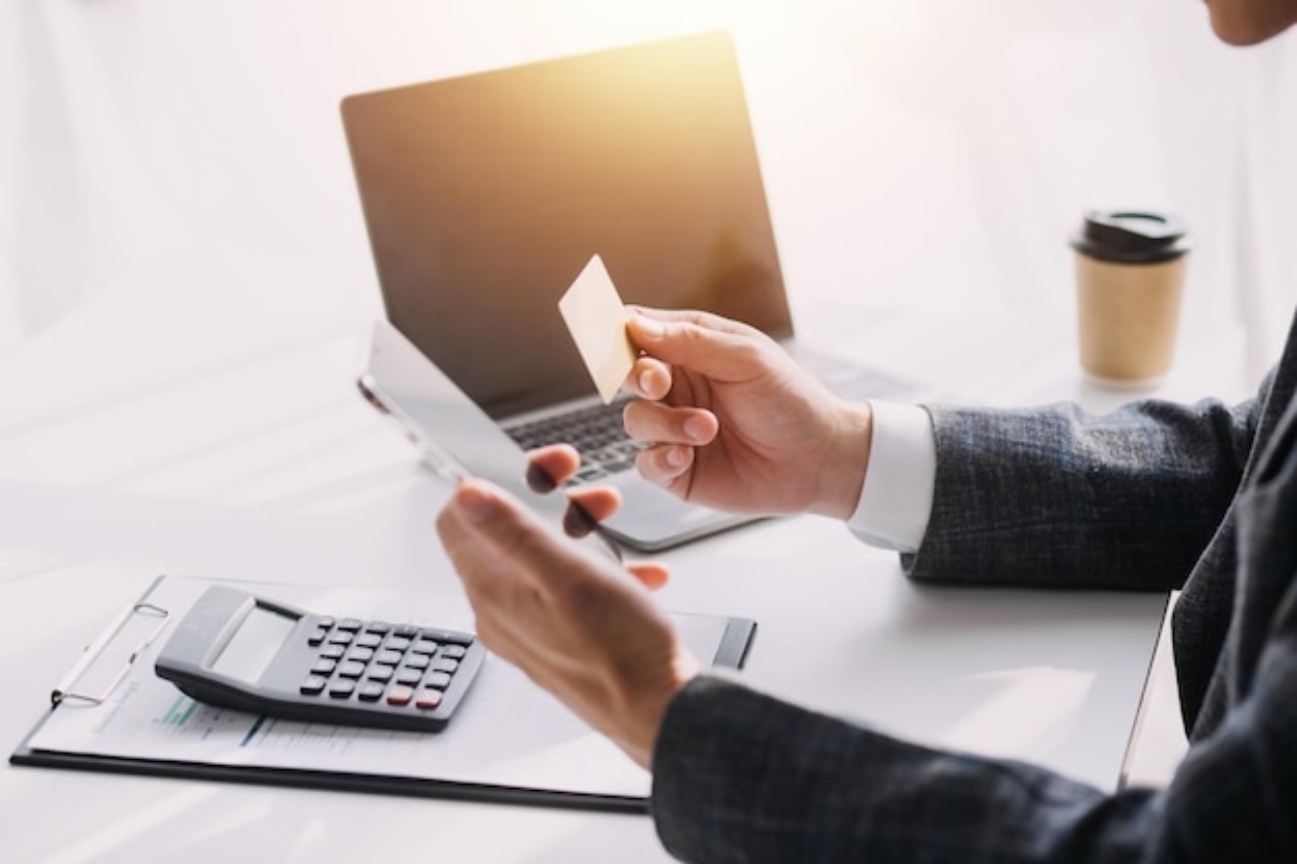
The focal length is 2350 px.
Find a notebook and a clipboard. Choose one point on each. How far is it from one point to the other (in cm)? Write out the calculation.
Notebook: pixel (562, 206), depth ≈ 143.7 cm
Clipboard: pixel (340, 757), depth ≈ 106.0 cm
Offset across the image ≈ 29.8 cm
Depth offset = 143.7 − 106.0 = 37.7 cm
Straight-line distance = √(offset across the image² + depth offset²) = √(29.8² + 37.7²) = 48.1 cm
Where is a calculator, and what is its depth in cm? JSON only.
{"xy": [320, 664], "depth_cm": 110.6}
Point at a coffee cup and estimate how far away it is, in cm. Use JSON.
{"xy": [1128, 295], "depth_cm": 142.1}
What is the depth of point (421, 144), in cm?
140.3
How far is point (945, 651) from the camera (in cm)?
113.4
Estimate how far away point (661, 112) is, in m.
1.466
